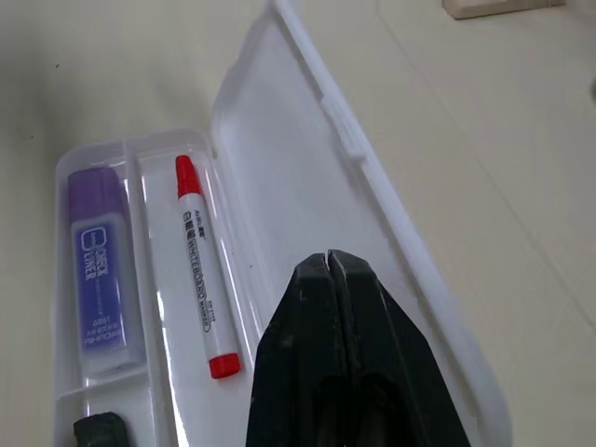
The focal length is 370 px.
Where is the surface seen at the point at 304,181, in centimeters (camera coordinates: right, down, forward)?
(0.4, -1.7, 14.5)

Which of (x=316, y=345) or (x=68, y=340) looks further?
(x=68, y=340)

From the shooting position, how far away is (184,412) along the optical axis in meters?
0.160

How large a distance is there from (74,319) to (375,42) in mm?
307

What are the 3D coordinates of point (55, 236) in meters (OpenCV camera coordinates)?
(-0.128, 0.006, 0.196)

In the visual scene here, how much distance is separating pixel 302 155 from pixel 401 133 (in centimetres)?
14.1

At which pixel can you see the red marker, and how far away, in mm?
(201, 270), 181 mm

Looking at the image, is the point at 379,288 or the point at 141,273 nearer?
the point at 379,288

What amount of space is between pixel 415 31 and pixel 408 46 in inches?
1.07

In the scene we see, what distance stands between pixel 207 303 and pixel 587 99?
0.340 m

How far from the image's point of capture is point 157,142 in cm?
23.1

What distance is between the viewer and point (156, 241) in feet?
0.654

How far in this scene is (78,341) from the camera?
0.553ft

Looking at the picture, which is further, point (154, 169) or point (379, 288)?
point (154, 169)

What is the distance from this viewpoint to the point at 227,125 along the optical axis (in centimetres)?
21.6

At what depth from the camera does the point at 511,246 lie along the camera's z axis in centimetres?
22.1

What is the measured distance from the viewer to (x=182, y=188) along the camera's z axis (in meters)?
0.205

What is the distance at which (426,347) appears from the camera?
0.064 meters
